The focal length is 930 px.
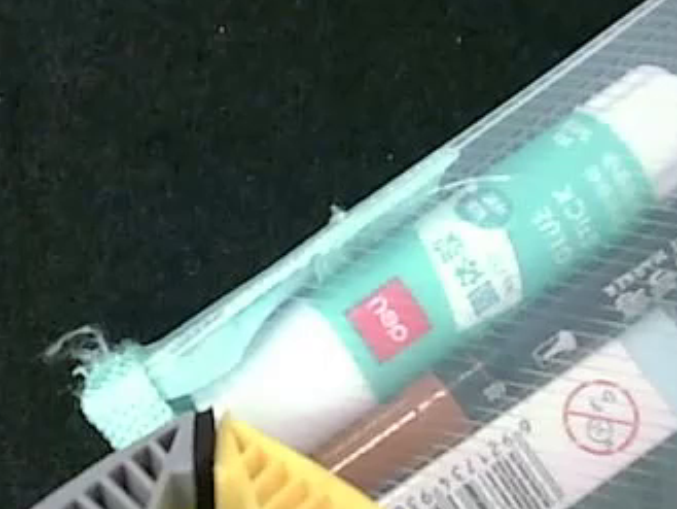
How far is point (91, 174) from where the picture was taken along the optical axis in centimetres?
19.8

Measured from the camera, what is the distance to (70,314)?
0.191m

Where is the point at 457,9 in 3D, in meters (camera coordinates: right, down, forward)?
(0.026, -0.055, 0.216)

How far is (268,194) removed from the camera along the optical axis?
0.202 meters

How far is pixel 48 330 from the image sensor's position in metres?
0.188

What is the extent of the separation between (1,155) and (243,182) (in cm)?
5.2

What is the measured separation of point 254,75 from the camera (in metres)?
0.207

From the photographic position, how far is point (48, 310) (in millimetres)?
190

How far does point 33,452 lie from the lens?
18.2 centimetres

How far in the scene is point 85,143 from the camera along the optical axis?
20.0 cm

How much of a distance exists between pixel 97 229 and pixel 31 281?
0.018 meters

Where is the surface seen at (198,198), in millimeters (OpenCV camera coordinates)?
(-30, -12, 200)

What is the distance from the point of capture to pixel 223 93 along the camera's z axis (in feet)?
0.675

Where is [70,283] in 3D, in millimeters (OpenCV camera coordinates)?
(-56, 6, 193)
